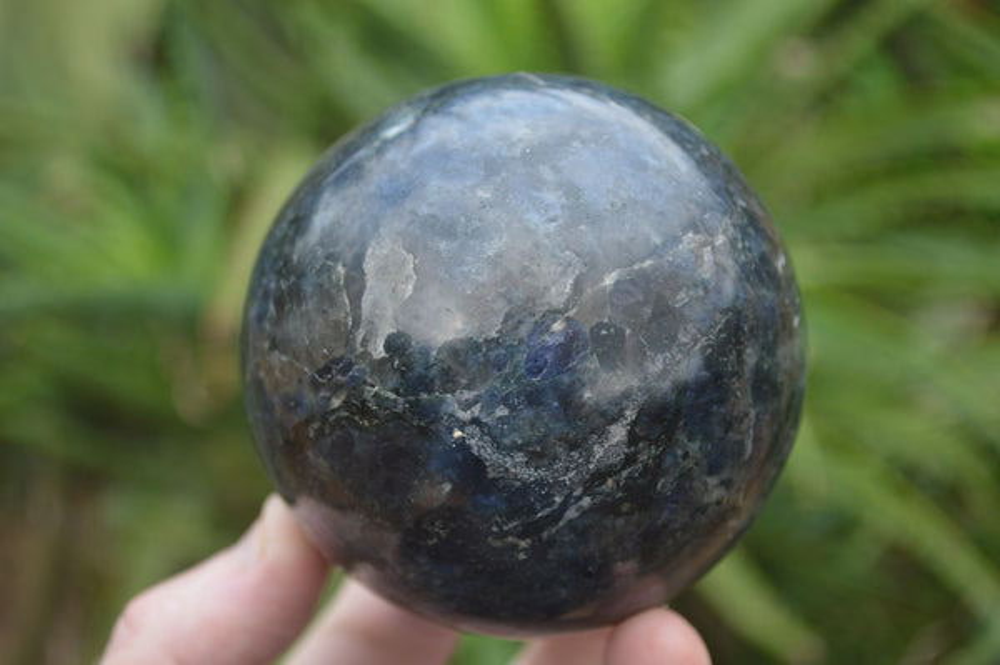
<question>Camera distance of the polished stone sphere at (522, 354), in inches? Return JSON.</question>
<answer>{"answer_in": 10}</answer>
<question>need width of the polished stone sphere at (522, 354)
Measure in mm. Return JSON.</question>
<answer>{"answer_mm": 85}</answer>
